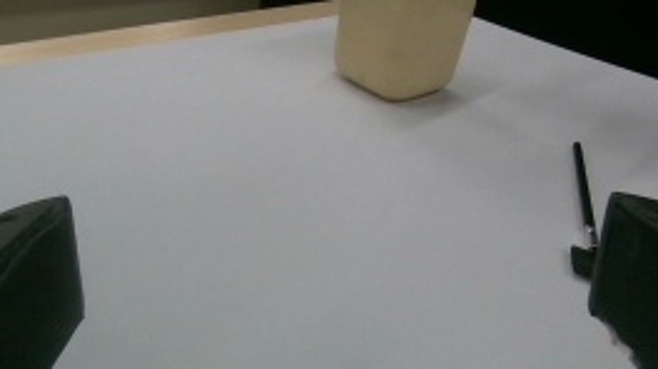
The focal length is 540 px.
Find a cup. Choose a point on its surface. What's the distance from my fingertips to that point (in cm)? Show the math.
Where the fingertips would meet: at (331, 211), depth: about 11.2 cm
Cup: at (407, 13), depth: about 38.2 cm
Ahead = object depth - fingertip depth = 38.2 - 11.2 = 27.0 cm
Right of the fingertips: about 8.0 cm
Down from the fingertips: about -12.4 cm
Straight-line distance = sqrt(ahead^2 + right^2 + down^2) = sqrt(27.0^2 + 8.0^2 + (-12.4)^2) = 30.8 cm
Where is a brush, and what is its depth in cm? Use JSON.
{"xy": [581, 200], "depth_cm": 33.0}
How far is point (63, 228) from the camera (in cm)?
8.0
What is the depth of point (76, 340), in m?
0.206
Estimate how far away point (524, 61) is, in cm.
54.9
